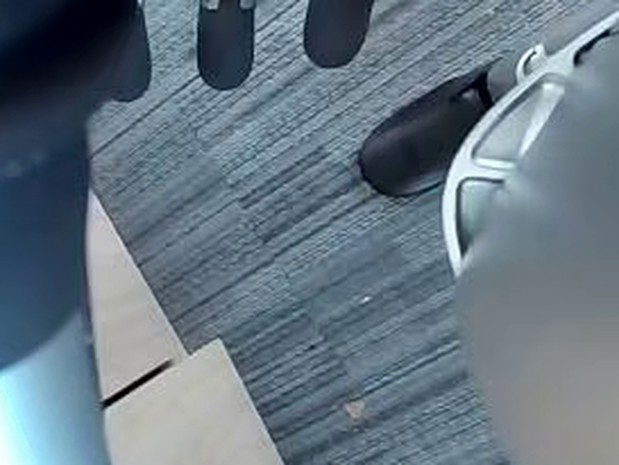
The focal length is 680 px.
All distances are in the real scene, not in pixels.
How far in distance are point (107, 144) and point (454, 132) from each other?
29.9 centimetres

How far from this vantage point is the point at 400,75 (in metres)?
0.586

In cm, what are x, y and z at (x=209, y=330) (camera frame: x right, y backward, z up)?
(-8.9, -61.6, -8.8)

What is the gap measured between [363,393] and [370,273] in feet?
0.330

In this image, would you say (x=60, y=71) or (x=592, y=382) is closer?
(x=60, y=71)

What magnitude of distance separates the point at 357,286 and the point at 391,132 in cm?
12.9

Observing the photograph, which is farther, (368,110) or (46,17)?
(368,110)

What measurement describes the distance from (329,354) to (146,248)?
18.7 cm

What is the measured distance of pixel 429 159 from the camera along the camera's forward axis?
553 mm

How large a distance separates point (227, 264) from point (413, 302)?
0.155 metres

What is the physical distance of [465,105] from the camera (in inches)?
21.38

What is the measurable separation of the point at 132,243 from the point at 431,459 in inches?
12.16

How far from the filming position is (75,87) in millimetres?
52

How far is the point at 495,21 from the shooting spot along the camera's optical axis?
0.577m

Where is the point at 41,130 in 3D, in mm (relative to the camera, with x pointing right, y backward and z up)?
(-20, -49, 8)

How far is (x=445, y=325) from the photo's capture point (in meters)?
0.591

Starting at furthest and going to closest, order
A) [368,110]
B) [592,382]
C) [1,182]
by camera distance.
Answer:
1. [368,110]
2. [592,382]
3. [1,182]

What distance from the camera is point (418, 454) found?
0.599 m

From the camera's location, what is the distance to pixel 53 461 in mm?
61

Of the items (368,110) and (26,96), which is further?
(368,110)

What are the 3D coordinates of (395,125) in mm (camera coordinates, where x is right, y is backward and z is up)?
(63, -568, 83)

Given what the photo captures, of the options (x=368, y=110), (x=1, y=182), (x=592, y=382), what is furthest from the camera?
(x=368, y=110)

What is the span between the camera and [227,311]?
61.3cm
